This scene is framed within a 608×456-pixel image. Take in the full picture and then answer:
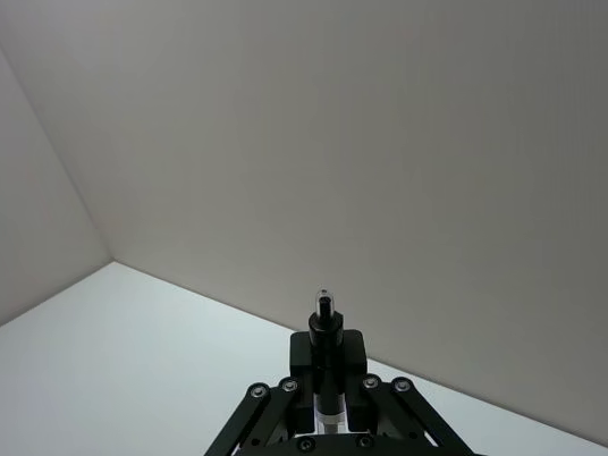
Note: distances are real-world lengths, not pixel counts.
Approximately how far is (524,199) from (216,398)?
392 mm

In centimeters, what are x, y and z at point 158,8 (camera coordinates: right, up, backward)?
(-14.2, 21.4, -42.8)

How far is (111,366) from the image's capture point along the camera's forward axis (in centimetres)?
61.5

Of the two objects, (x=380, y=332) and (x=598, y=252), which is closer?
(x=598, y=252)

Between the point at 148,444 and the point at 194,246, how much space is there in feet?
0.859

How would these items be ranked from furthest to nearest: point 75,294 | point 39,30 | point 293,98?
1. point 75,294
2. point 39,30
3. point 293,98

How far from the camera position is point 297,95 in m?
0.365

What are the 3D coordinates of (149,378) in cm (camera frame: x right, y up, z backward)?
(-19.5, -18.9, -57.3)

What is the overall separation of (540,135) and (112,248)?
0.853 m

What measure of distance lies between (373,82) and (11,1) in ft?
2.020

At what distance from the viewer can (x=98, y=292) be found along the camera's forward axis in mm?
823

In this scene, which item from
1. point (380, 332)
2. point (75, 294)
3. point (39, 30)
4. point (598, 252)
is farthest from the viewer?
point (75, 294)

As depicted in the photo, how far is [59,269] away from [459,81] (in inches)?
33.08

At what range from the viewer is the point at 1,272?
800 mm

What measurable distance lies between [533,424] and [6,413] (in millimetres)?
638

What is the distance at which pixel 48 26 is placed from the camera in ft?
1.963

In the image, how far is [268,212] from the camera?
0.483 metres

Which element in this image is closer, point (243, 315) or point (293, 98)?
point (293, 98)

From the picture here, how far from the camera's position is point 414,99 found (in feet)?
0.967

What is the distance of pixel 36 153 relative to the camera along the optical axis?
0.808 metres

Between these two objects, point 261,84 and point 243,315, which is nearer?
point 261,84

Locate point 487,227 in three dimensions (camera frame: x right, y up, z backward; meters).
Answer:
(0.129, 0.000, -0.310)

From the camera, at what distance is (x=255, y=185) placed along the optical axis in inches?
18.65
